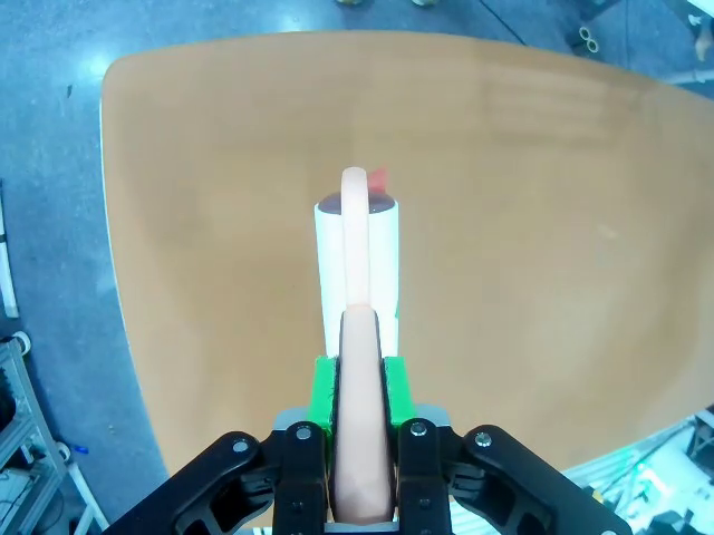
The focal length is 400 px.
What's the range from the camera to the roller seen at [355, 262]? 16.9 cm
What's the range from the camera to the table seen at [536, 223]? 42.2 cm
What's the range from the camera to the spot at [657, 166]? 43.4 cm
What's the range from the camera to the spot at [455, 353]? 44.4 cm
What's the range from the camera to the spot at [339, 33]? 34.6 cm
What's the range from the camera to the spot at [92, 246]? 109.6 cm
